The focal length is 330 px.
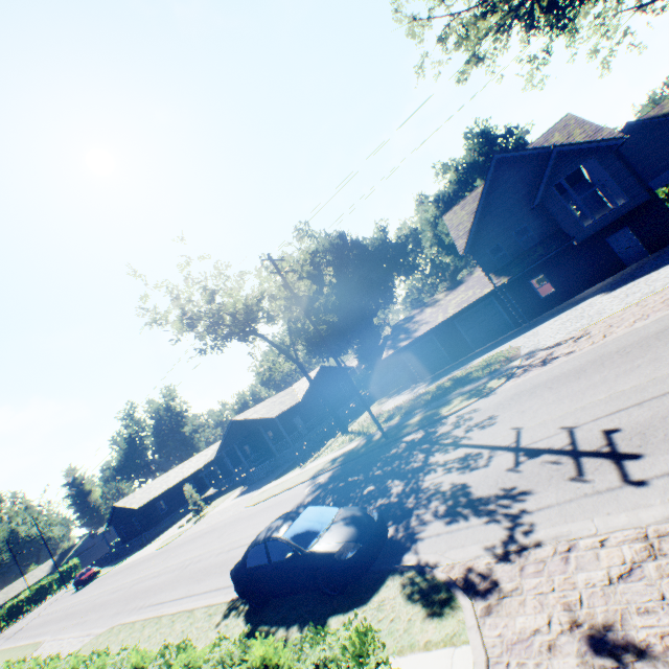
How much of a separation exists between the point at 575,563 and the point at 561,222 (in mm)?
22858

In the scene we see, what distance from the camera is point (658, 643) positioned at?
3.38 m

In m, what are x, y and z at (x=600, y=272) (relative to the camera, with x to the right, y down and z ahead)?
(17.53, -4.10, 22.05)

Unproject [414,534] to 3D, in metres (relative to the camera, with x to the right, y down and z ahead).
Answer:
(1.89, 4.73, 7.91)

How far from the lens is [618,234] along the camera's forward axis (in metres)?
21.3

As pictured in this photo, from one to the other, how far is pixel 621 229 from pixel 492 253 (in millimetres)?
12940

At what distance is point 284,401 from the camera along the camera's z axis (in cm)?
3628

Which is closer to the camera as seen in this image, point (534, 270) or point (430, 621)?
point (430, 621)

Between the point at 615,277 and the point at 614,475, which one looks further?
the point at 615,277

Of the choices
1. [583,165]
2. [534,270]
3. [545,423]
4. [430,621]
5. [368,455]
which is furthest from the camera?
[534,270]

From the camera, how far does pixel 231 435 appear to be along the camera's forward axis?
36250mm

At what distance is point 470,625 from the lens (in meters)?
4.76

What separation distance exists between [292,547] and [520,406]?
27.3 ft

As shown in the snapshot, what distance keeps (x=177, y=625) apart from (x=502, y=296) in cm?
2592

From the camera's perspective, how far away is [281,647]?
411cm

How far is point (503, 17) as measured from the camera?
16.6 m

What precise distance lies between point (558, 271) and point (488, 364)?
9787 millimetres

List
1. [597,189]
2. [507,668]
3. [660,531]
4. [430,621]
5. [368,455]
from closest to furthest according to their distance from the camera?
[507,668] → [660,531] → [430,621] → [368,455] → [597,189]

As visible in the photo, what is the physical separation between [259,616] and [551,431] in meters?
8.82

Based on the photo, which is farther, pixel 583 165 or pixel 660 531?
pixel 583 165

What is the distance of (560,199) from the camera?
843 inches

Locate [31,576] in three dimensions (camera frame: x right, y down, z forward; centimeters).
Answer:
(-6191, 4951, 6844)

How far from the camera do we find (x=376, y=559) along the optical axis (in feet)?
26.1
